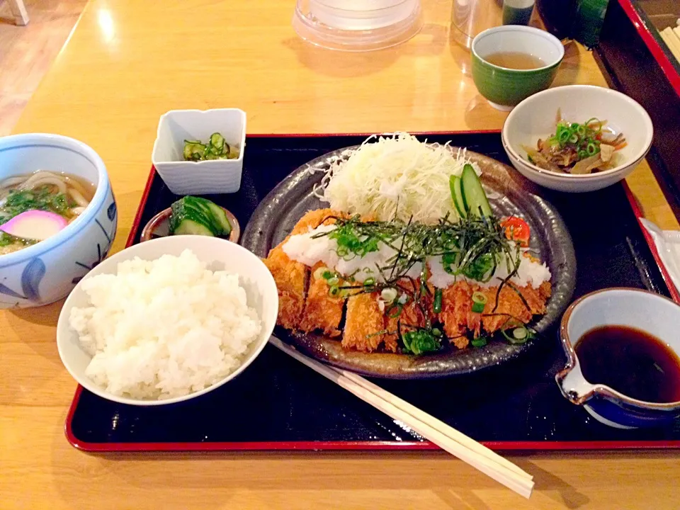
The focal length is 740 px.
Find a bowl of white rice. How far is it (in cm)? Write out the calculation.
Location: (167, 320)
Opposite edges: (61, 354), (275, 286)
Size in pixels = √((275 − 61)² + (354 − 286)²) = 225 px
True size ≈ 14.1 cm
Distance from the camera = focal length × true size ÷ size in pixels = 740 × 14.1 ÷ 225 = 46.4 cm
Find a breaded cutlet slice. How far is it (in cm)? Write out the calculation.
Location: (292, 271)
Opposite edges: (281, 325), (307, 212)
Size in pixels = √((307 − 281)² + (325 − 212)²) = 116 px
True size ≈ 8.3 cm
Distance from the camera = focal length × true size ÷ size in pixels = 740 × 8.3 ÷ 116 = 52.9 cm
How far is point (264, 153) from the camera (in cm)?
63.6
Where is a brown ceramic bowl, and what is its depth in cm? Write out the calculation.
Location: (163, 227)
Opposite edges: (144, 227), (239, 227)
Size in pixels = 239 − 144 = 95 px
True size ≈ 7.3 cm
Distance from the camera = focal length × true size ÷ size in pixels = 740 × 7.3 ÷ 95 = 56.9 cm
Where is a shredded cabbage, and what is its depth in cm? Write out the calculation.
Location: (395, 179)
Opposite edges: (314, 189), (480, 172)
Size in pixels = √((480 − 314)² + (189 − 172)²) = 167 px
True size ≈ 13.2 cm
Distance from the camera = focal length × true size ÷ size in pixels = 740 × 13.2 ÷ 167 = 58.5 cm
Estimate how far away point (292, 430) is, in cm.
46.6
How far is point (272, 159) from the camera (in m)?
0.633
